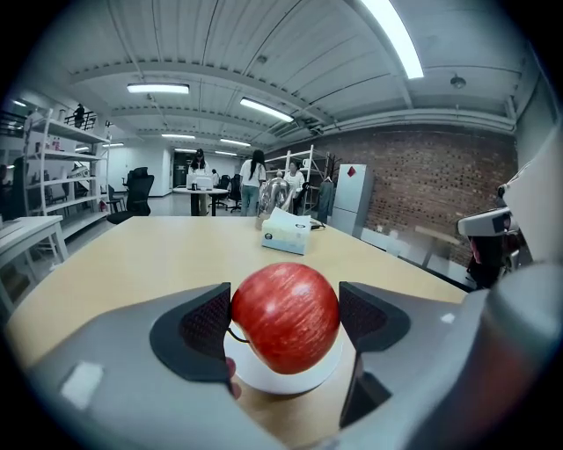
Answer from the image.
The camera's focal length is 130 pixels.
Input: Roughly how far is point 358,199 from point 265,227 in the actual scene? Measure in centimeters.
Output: About 218.6 cm
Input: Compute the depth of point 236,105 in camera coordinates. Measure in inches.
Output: About 98.4 in
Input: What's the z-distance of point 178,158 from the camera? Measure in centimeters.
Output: About 450.1 cm
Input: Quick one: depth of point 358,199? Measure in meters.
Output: About 2.052 m
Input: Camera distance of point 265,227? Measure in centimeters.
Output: About 36.2 cm
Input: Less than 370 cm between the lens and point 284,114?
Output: Yes
